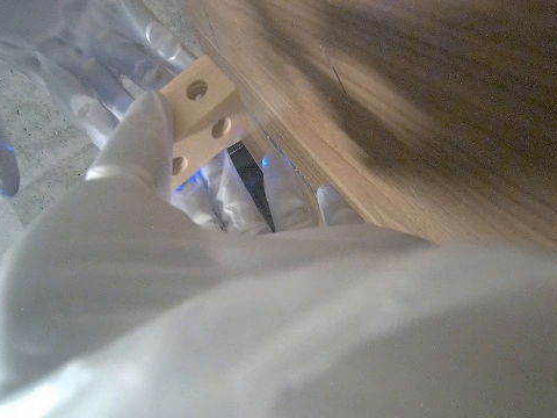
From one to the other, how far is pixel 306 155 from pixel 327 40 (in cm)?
16.1

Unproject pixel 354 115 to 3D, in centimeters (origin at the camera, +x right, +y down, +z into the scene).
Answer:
(5.5, -6.4, 20.2)

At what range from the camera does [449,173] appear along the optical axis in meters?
0.149

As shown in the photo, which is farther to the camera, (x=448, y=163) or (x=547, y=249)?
(x=448, y=163)

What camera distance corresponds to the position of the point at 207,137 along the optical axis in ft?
0.435

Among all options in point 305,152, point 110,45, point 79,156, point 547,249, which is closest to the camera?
point 547,249

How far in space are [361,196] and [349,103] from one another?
0.089 m

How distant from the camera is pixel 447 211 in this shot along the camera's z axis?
0.166 meters

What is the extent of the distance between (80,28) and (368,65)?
199mm

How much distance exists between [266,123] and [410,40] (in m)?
0.327

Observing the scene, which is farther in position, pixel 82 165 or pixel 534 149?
pixel 82 165

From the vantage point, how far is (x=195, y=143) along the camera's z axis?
13.0 cm

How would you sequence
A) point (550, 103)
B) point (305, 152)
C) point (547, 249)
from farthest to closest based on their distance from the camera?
point (305, 152)
point (547, 249)
point (550, 103)

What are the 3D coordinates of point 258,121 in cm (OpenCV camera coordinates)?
(-4.1, -15.1, 48.9)

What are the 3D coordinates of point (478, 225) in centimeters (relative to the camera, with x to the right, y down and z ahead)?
(10.5, 0.9, 15.0)

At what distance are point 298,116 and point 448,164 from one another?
0.182 metres

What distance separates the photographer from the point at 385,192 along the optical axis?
0.712ft

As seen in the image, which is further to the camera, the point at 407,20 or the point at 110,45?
the point at 110,45

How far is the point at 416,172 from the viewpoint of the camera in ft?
0.567

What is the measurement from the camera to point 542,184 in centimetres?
11.2

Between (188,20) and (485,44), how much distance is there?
27.24 inches

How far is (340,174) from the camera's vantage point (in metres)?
0.277

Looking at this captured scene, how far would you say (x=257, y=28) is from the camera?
28.1 centimetres
